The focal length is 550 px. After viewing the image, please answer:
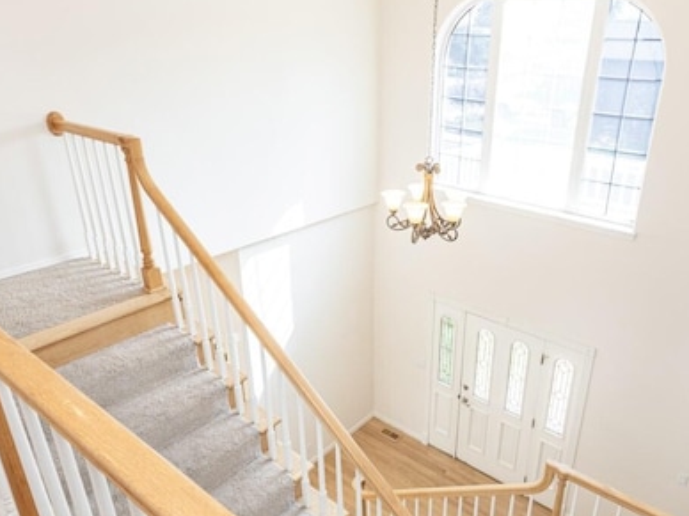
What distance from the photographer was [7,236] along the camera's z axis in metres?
3.53

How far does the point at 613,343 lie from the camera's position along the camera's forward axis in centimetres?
435

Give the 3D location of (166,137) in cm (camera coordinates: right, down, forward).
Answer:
(-123, -84, 405)

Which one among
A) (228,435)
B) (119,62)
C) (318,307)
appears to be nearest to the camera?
(228,435)

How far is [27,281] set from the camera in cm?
352

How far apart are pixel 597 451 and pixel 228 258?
371 centimetres

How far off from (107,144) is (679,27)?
3.72 metres

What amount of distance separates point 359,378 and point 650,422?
316cm

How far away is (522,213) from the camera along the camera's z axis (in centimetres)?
469

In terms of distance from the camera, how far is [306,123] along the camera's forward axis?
493cm

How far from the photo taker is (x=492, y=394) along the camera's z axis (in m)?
5.38

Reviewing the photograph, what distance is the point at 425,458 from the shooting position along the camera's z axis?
5965mm

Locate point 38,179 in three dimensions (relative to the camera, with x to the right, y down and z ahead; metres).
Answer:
(-1.82, -0.47, 3.57)

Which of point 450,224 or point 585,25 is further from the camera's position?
point 585,25

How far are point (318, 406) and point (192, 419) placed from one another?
77 cm

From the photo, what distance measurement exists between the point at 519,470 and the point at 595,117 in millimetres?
3509

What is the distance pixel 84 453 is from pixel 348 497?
16.2 ft

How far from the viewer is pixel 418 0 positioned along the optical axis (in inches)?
191

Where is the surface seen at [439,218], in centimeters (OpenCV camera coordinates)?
(57, -23, 318)

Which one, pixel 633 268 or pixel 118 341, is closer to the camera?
pixel 118 341

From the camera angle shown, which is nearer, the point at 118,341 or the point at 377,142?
the point at 118,341

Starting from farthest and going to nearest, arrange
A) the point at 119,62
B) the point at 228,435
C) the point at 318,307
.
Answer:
the point at 318,307
the point at 119,62
the point at 228,435

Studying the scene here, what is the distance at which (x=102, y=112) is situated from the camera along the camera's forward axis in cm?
372
